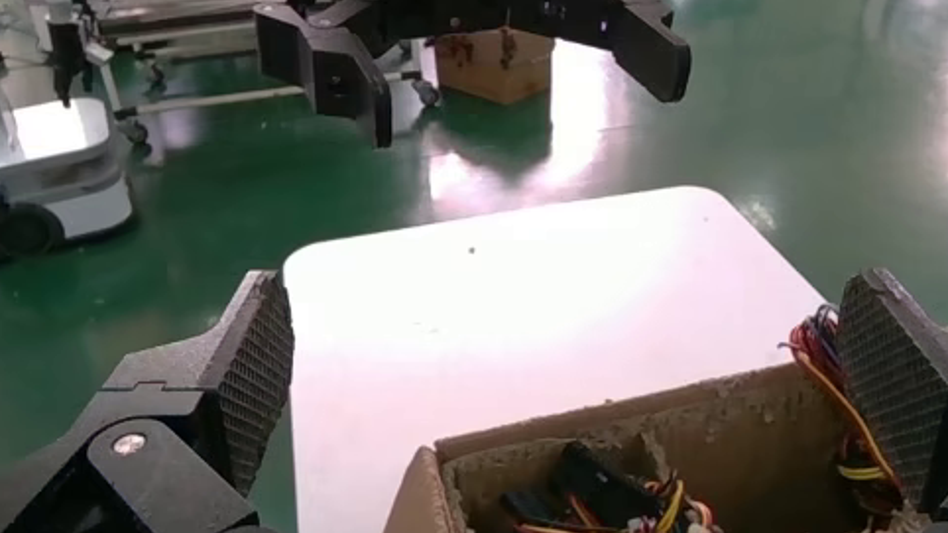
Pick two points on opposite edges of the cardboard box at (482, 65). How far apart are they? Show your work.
Physical size ≈ 45.8 cm
Opposite edges: (435, 65), (551, 65)
Apparent size = 551 - 435 = 116 px
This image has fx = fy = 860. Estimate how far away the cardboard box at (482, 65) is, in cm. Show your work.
Depth = focal length × physical size / apparent size = 860 × 45.8 / 116 = 339.6 cm
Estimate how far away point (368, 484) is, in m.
0.76
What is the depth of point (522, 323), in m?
0.94
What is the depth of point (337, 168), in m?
2.84
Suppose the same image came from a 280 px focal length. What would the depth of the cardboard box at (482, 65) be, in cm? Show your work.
Depth = focal length × physical size / apparent size = 280 × 45.8 / 116 = 110.6 cm
